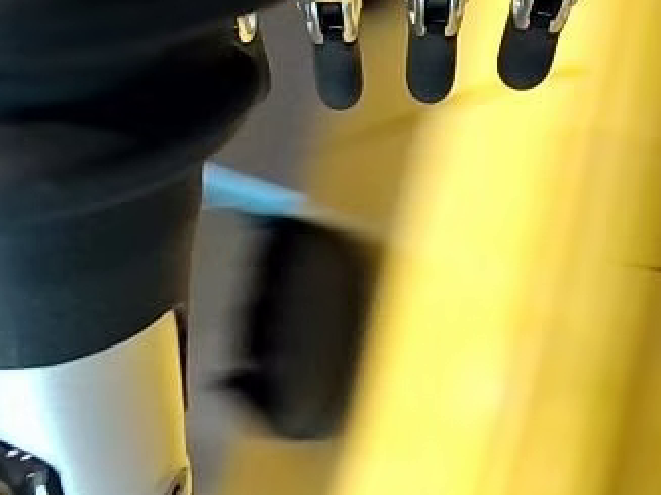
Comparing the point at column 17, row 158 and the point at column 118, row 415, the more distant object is the point at column 118, row 415.
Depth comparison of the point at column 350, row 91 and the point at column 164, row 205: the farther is the point at column 350, row 91.
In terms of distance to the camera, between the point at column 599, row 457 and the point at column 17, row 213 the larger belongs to the point at column 599, row 457.
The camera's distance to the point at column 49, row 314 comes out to 8.8 cm.
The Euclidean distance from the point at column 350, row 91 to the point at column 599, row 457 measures 54.4 cm.
